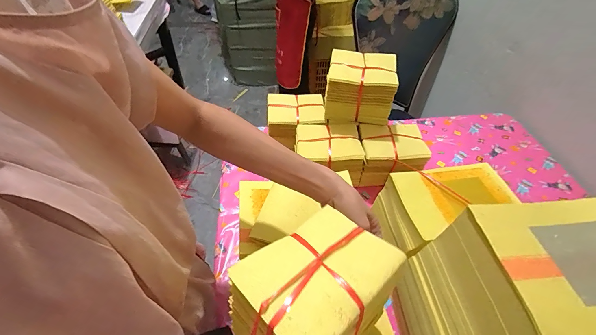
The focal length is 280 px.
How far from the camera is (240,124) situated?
39.9cm

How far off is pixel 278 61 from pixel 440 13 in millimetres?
896

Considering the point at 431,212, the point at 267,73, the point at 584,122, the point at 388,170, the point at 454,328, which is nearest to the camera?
the point at 454,328

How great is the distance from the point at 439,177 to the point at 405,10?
91.2 centimetres

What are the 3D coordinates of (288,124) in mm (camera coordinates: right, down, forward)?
(-25, -114, 750)

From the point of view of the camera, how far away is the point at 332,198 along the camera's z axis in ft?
1.271

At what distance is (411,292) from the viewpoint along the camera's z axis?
45.0 centimetres

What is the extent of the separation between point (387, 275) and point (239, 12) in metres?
2.133

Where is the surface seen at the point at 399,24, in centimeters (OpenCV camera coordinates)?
(44.1, -61.8, 121.6)

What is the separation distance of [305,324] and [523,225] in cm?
28.8

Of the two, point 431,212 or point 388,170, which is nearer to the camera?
point 431,212

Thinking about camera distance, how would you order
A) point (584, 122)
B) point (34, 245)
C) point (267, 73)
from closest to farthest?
1. point (34, 245)
2. point (584, 122)
3. point (267, 73)

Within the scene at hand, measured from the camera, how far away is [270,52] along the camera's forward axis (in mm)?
2180

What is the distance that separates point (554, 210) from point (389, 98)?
39.0 centimetres

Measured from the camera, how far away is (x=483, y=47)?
1.089 metres

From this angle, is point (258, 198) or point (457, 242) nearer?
point (457, 242)

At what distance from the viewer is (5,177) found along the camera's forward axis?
0.155m

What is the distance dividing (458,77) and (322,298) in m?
1.275

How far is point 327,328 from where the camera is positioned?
0.251 meters

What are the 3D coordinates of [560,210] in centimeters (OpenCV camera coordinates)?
(33.0, 5.4, 35.4)

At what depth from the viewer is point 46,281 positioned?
6.73 inches

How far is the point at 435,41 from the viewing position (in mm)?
1207

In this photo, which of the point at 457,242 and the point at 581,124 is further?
the point at 581,124
